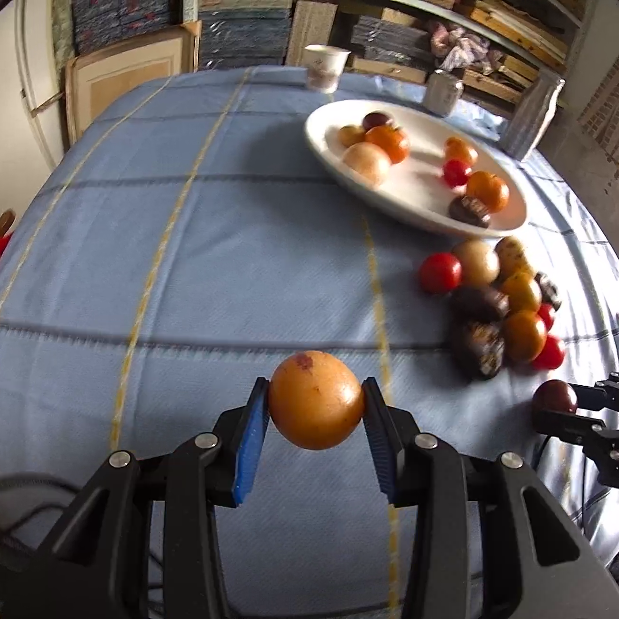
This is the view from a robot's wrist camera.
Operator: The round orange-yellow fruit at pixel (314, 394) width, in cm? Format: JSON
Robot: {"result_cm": 3.8}
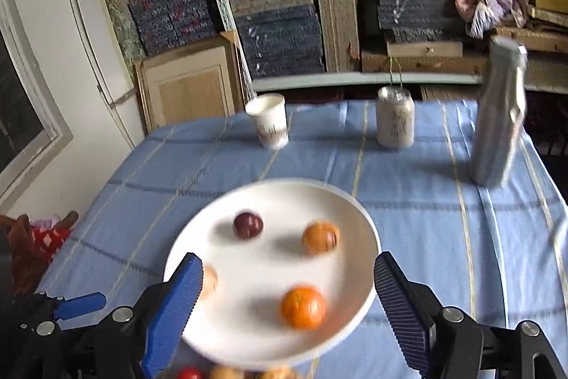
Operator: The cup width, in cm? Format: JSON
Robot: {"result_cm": 5.9}
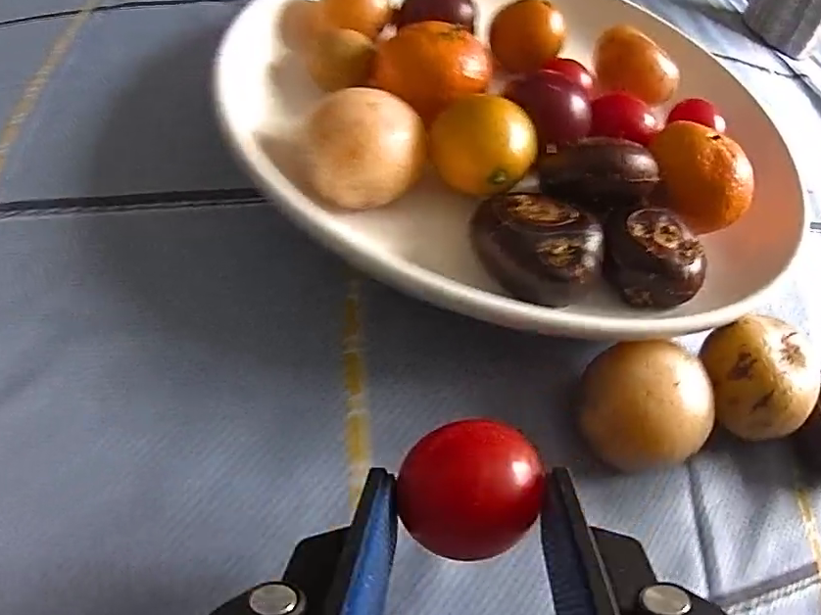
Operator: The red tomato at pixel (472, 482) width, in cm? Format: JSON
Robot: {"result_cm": 2.9}
